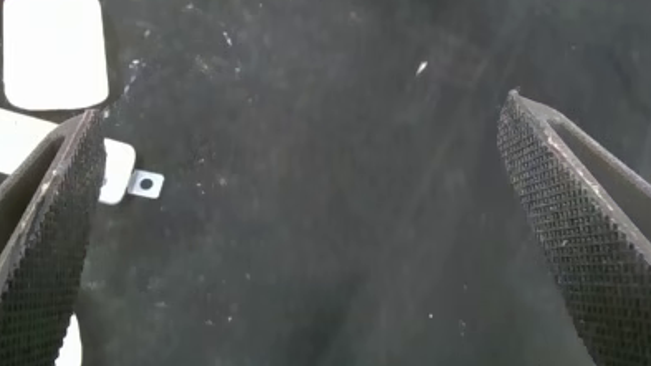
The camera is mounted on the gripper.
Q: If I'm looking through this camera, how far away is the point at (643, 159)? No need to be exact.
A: 0.46 meters
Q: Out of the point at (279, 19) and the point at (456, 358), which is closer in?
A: the point at (456, 358)
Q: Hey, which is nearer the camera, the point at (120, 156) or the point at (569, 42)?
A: the point at (120, 156)
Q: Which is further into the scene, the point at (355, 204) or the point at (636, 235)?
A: the point at (355, 204)
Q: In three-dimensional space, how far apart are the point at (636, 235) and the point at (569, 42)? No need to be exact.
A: 0.44 meters
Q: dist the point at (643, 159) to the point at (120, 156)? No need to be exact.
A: 0.40 meters
